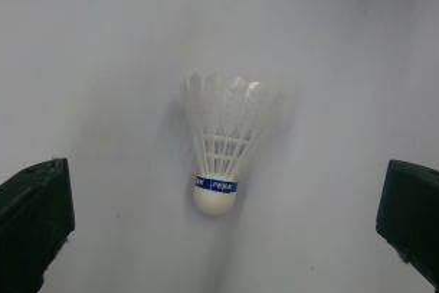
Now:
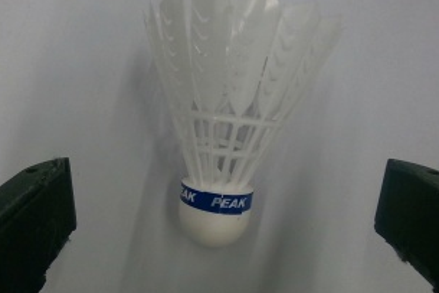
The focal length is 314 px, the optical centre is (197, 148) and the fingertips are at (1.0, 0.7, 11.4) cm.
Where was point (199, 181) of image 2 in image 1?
[206, 173]
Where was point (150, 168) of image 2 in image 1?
[176, 171]
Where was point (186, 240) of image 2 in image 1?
[196, 212]
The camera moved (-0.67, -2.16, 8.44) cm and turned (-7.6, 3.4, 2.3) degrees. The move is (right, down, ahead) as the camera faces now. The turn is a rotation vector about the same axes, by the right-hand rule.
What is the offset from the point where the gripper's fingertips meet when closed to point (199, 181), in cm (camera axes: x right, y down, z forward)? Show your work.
Match in image 1: (206, 173)
Lens distortion: small
Without the rotation = (206, 173) rotated by (7.6, -3.4, -2.3) degrees = (187, 131)
Shift in y = 131 - 181 = -50 px
Pixels from centre = 131 - 148 = -17 px
Depth = (focal length * move down - pixels from centre * move ahead) / shift = (314 * (-2.16) - (-17) * 8.44) / (-50) = (-678.24 - (-143.48)) / (-50) = -534.76 / (-50) = 10.7 cm
Right of the camera = (x - centre x) * depth / focal length = (199 - 197) * 10.7 / 314 = 0.1 cm
Down from the camera = (y - centre y) * depth / focal length = (181 - 148) * 10.7 / 314 = 1.1 cm
From the fingertips = (right, down, depth) - fingertips = (0.1, 1.1, 10.7) - (1.0, 0.7, 11.4) = (-0.9, 0.4, -0.7) cm
If I closed now, would that point be between the fingertips? yes
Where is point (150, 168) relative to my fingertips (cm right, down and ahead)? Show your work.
Match in image 1: (176, 171)
Lens distortion: small
Without the rotation = (176, 171) rotated by (7.6, -3.4, -2.3) degrees = (157, 131)
Shift in y = 131 - 168 = -37 px
Pixels from centre = 131 - 148 = -17 px
Depth = (focal length * move down - pixels from centre * move ahead) / shift = (314 * (-2.16) - (-17) * 8.44) / (-37) = (-678.24 - (-143.48)) / (-37) = -534.76 / (-37) = 14.5 cm
Right of the camera = (x - centre x) * depth / focal length = (150 - 197) * 14.5 / 314 = -2.2 cm
Down from the camera = (y - centre y) * depth / focal length = (168 - 148) * 14.5 / 314 = 0.9 cm
From the fingertips = (right, down, depth) - fingertips = (-2.2, 0.9, 14.5) - (1.0, 0.7, 11.4) = (-3.2, 0.2, 3.1) cm
If I closed now, would that point be between the fingertips? no
